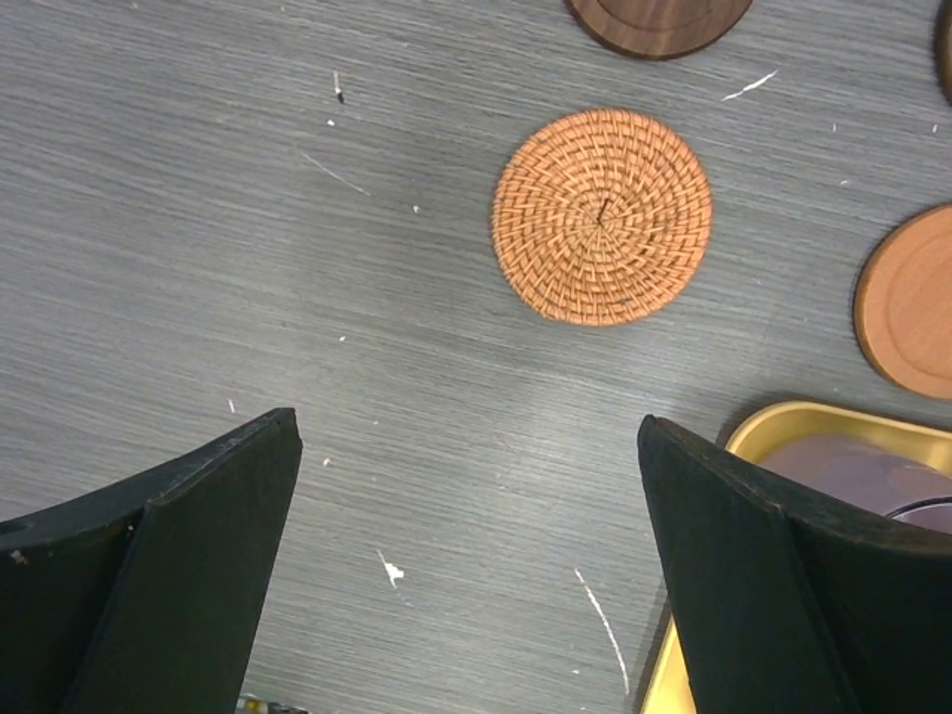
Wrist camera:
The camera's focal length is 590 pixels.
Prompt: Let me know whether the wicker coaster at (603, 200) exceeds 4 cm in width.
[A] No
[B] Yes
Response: [B] Yes

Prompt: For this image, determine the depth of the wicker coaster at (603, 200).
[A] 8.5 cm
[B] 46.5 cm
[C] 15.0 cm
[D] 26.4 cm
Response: [D] 26.4 cm

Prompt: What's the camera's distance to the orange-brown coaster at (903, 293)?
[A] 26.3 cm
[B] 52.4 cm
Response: [A] 26.3 cm

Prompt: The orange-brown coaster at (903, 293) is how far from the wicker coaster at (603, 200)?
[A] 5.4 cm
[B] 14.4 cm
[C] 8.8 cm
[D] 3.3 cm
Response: [B] 14.4 cm

